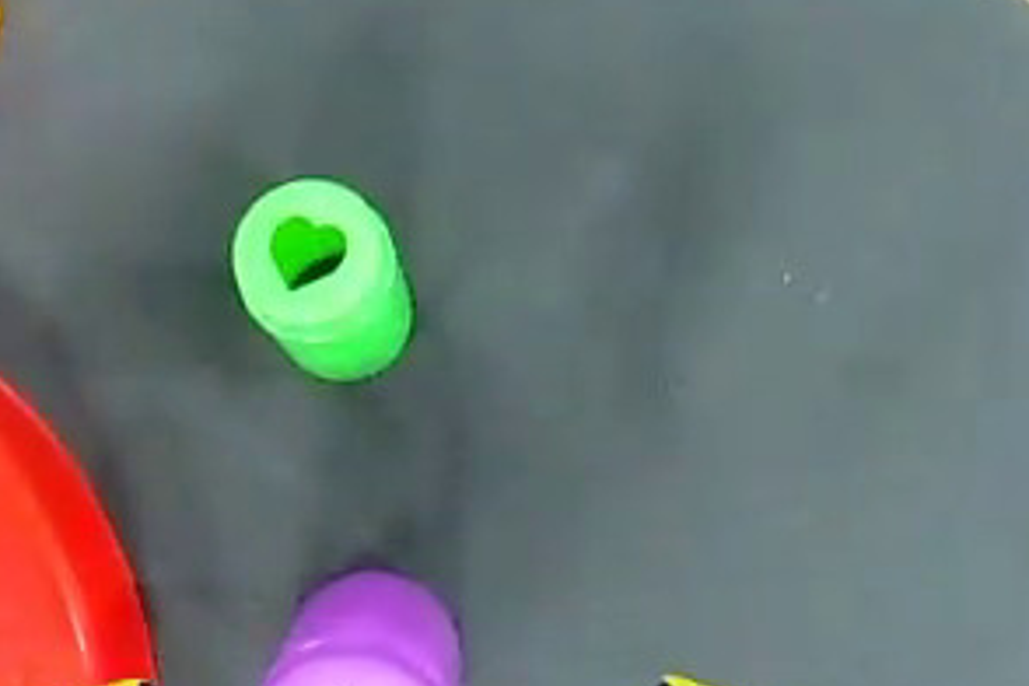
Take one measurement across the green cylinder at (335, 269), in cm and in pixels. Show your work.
Actual size ≈ 2.4 cm
Edges: (271, 333), (383, 222)
Apparent size = √((383 - 271)² + (333 - 222)²) = 158 px
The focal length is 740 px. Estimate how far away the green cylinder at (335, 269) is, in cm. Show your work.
Depth = focal length × actual size / apparent size = 740 × 2.4 / 158 = 11.2 cm
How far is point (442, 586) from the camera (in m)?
0.155
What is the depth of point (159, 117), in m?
0.155
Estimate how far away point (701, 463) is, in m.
0.155
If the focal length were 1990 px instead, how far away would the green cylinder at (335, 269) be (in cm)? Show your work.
Depth = focal length × actual size / apparent size = 1990 × 2.4 / 158 = 30.2 cm
